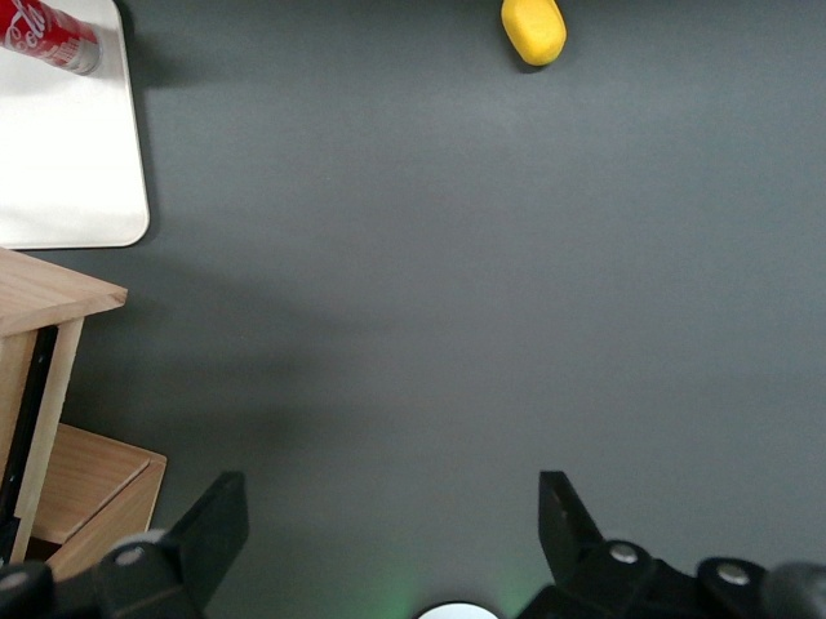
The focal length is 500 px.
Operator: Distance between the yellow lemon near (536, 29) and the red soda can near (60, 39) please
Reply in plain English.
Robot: Roughly 45.6 centimeters.
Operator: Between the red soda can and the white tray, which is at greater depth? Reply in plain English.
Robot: The white tray is the more distant one.
